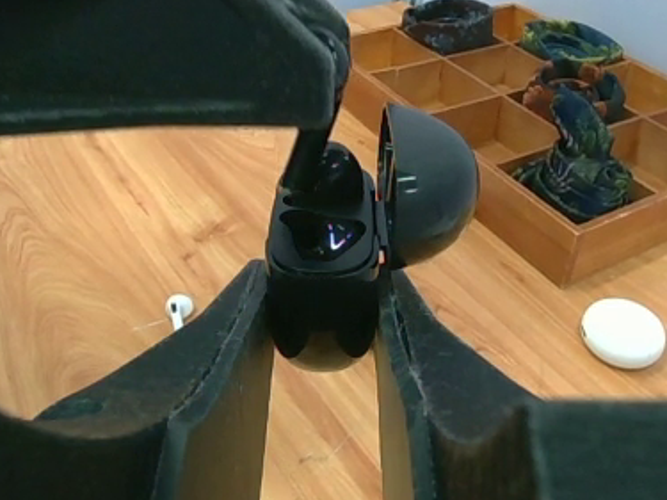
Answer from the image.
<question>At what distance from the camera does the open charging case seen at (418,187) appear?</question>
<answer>roughly 0.115 meters</answer>
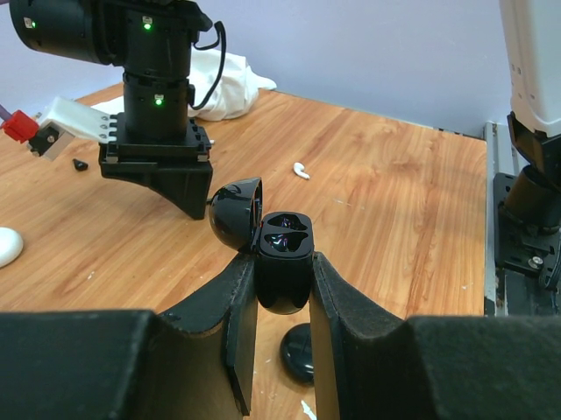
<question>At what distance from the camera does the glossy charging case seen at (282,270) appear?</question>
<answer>roughly 0.112 meters</answer>
